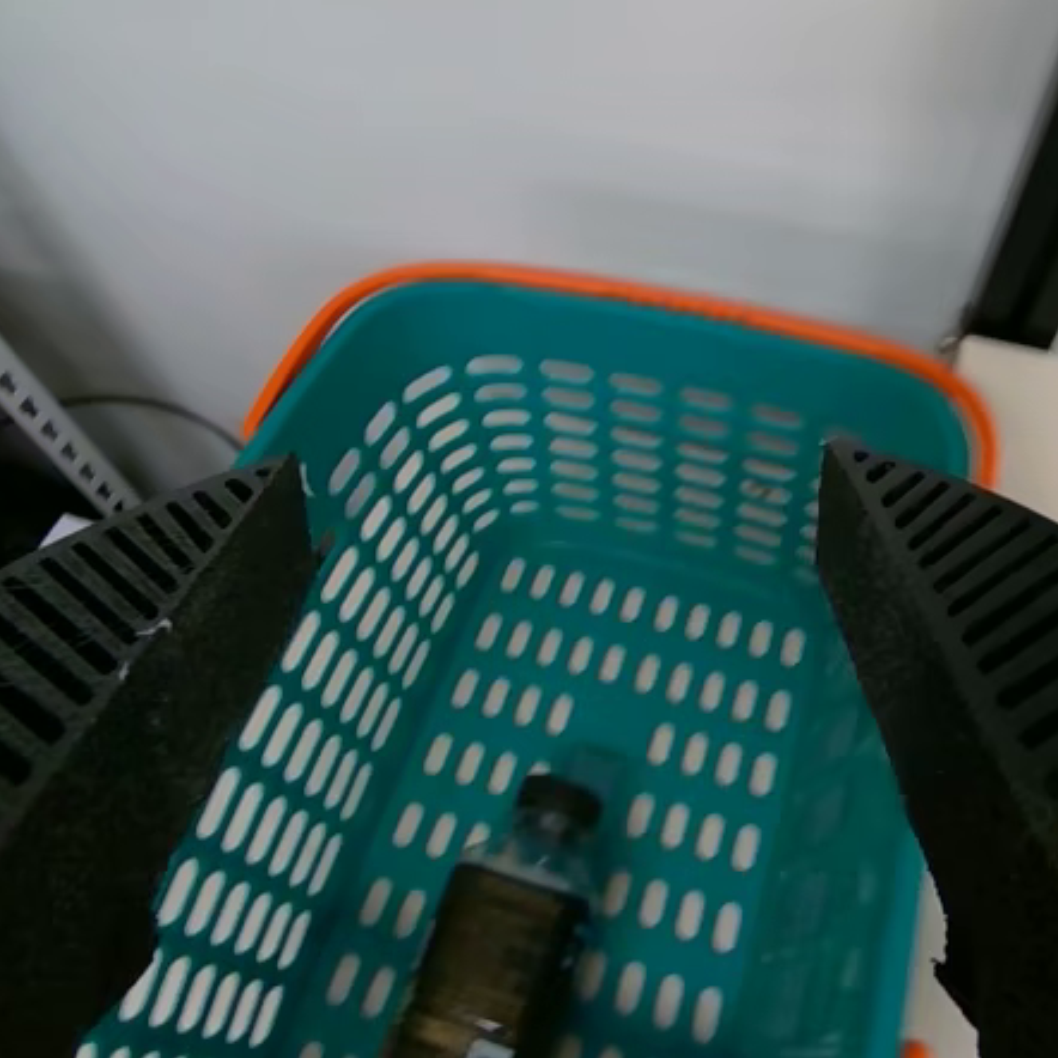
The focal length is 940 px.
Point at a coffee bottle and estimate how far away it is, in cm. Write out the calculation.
Pixel: (489, 953)
Edges: (442, 906), (577, 955)
Size in pixels = √((577 - 442)² + (955 - 906)²) = 144 px
Real size ≈ 5.9 cm
Distance = focal length · real size / size in pixels = 940 · 5.9 / 144 = 38.5 cm
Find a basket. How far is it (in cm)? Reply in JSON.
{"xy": [580, 290], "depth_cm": 43.0}
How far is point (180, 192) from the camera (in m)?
0.626
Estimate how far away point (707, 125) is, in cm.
45.1
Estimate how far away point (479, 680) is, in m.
0.510
